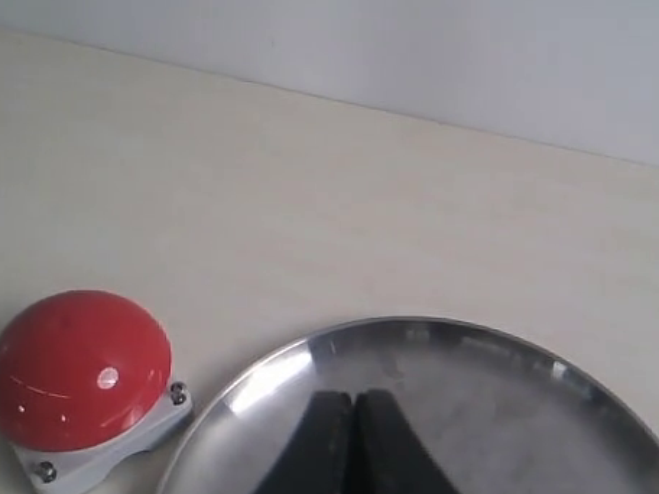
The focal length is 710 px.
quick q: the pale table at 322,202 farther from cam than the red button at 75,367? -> Yes
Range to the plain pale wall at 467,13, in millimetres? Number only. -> 560
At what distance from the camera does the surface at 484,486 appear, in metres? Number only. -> 0.37
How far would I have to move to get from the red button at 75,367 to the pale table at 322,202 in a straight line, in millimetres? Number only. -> 255
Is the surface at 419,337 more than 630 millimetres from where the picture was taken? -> No
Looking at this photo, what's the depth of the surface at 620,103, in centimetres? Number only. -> 56
